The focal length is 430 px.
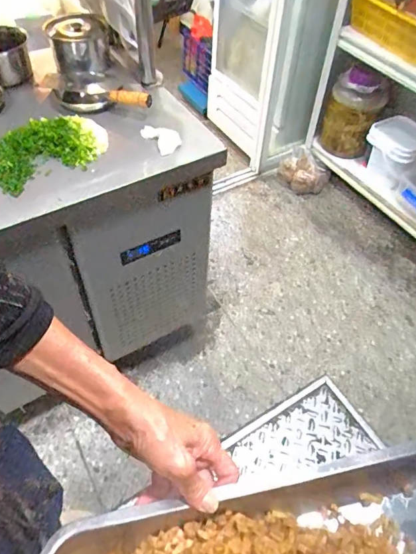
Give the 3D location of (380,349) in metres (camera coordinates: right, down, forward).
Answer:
(0.559, 0.231, 1.442)

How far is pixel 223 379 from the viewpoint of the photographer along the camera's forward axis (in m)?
1.383

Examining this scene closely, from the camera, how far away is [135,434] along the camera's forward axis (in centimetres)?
40.6

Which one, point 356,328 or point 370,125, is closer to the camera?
point 356,328

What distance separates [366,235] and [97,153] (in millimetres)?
1257

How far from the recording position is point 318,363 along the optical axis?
1.422 meters

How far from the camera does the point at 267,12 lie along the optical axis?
5.551 ft

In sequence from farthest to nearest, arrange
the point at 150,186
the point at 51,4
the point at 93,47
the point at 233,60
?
the point at 233,60
the point at 51,4
the point at 93,47
the point at 150,186

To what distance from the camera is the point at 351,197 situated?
5.866ft

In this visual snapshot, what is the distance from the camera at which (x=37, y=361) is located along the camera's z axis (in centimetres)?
39.7

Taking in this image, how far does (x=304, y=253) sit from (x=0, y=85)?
1187mm

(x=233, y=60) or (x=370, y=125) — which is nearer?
(x=370, y=125)

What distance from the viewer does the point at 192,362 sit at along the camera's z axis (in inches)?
55.45

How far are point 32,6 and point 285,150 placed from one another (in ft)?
3.612

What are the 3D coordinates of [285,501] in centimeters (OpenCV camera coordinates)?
(7.8, 22.4, 46.0)

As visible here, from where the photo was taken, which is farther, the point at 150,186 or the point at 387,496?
the point at 150,186

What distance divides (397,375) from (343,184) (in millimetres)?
806

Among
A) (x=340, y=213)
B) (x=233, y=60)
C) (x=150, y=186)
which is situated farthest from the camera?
(x=233, y=60)

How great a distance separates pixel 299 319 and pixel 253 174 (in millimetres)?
739

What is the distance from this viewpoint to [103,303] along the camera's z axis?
0.999 metres

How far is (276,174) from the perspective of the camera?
189.9 centimetres

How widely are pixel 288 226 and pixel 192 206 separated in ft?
3.013

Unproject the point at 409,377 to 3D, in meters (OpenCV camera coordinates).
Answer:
(0.634, 0.311, 1.413)
